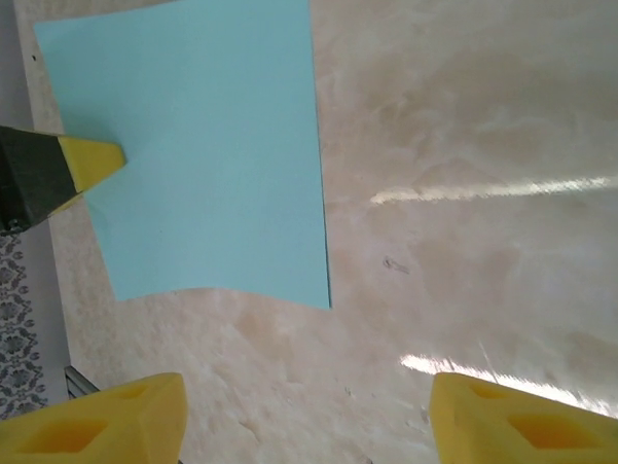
The depth of the glossy table at (492,188) is 6 in.
In camera coordinates, the point at (10,371) has a depth of 26 in.
From where the picture was taken, the point at (237,36) is about 10 in away.
The range from the camera to the point at (420,57) is 6 in.
From the camera's viewpoint, the closer of the point at (50,280) and the point at (374,176) is the point at (374,176).
The depth of the point at (96,397) is 3 in.
